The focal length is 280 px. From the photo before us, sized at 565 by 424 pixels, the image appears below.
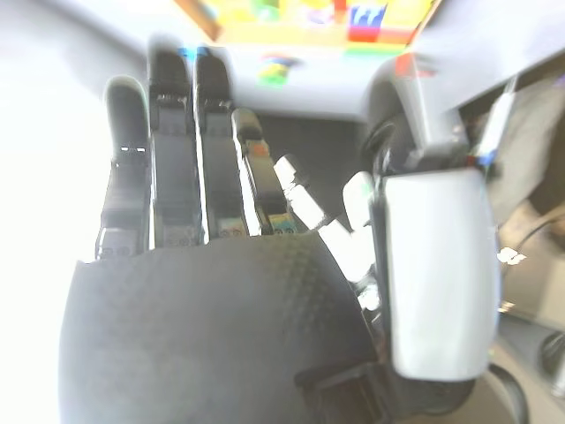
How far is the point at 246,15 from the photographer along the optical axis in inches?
12.52
